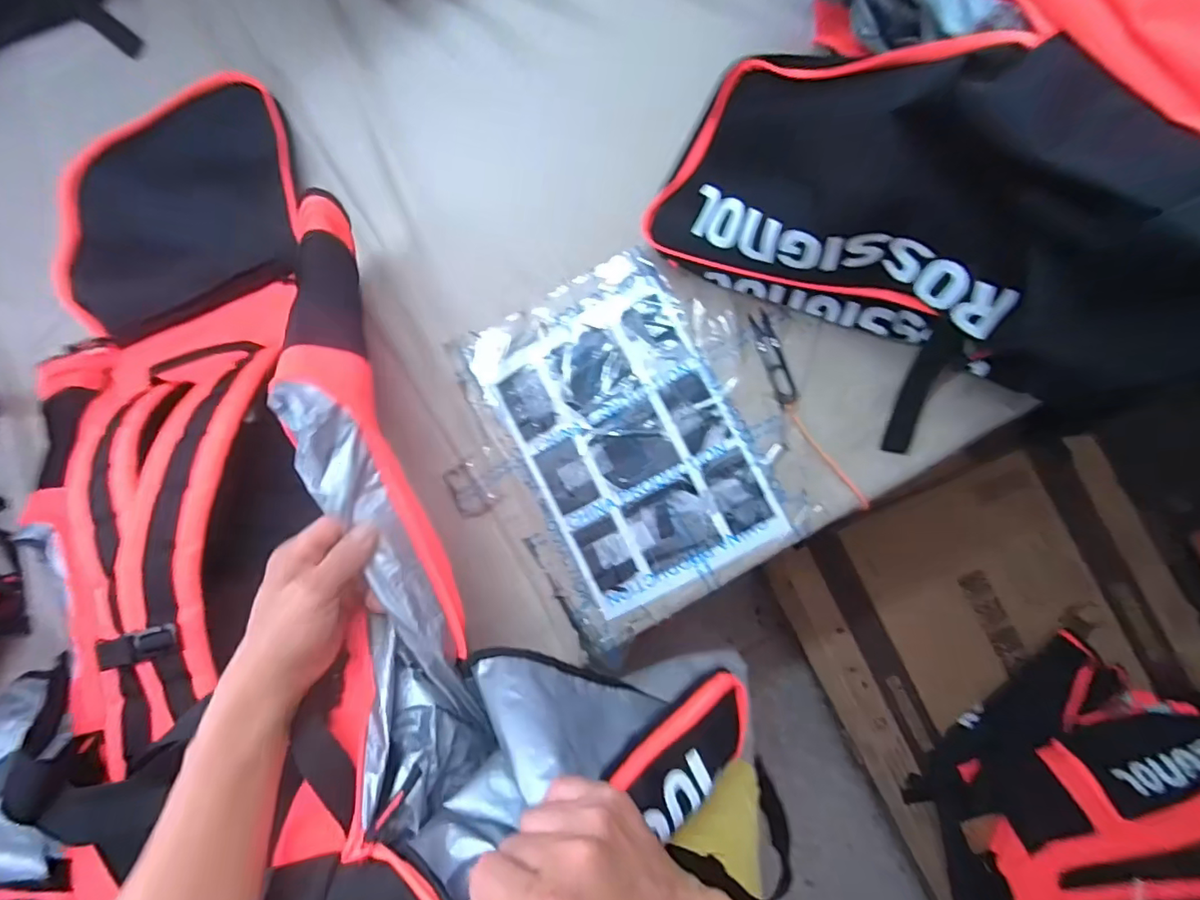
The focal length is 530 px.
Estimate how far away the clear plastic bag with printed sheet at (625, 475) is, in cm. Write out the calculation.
Endpoints: (560, 285), (724, 584)
Actual span: about 35.7 cm
Span in the image = sqrt((724 - 560)^2 + (584 - 285)^2) = 341 px
Distance from the camera = focal length * actual span / span in the image = 530 * 35.7 / 341 = 55.5 cm
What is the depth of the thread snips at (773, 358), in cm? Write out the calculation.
Endpoints: (754, 314), (790, 405)
Actual span: about 10.1 cm
Span in the image = sqrt((790 - 754)^2 + (405 - 314)^2) = 98 px
Distance from the camera = focal length * actual span / span in the image = 530 * 10.1 / 98 = 54.6 cm
